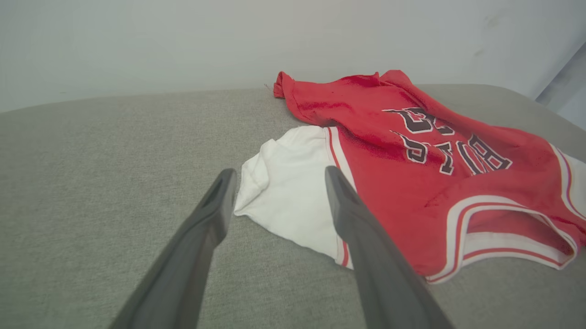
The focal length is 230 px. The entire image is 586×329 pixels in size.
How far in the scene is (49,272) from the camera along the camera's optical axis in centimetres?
15.4

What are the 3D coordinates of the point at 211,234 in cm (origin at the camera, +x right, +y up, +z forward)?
(-2.7, -2.6, 7.5)

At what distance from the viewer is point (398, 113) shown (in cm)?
30.4

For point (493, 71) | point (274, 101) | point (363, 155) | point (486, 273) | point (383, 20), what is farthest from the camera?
point (493, 71)

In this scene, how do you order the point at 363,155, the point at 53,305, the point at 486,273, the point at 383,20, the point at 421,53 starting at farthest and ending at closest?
1. the point at 421,53
2. the point at 383,20
3. the point at 363,155
4. the point at 486,273
5. the point at 53,305

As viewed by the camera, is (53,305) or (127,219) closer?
(53,305)

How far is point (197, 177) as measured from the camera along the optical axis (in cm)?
22.5

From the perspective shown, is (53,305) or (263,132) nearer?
(53,305)

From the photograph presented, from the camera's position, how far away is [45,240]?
169 mm

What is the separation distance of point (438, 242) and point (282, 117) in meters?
0.230

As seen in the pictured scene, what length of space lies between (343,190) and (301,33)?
1.682ft

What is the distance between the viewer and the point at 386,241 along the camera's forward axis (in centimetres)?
6.7

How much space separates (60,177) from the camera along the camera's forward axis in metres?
0.214

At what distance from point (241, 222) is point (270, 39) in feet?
1.454

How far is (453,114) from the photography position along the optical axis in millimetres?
317

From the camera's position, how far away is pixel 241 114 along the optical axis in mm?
316

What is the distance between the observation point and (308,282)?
0.167m

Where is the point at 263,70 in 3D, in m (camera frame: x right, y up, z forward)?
(-0.070, 0.212, 0.543)

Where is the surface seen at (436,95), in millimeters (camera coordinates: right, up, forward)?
(275, 118, 421)

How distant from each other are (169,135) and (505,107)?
0.591 meters

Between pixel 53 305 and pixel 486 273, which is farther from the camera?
pixel 486 273

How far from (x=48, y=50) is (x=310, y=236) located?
23.69 inches

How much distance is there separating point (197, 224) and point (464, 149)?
0.337 meters
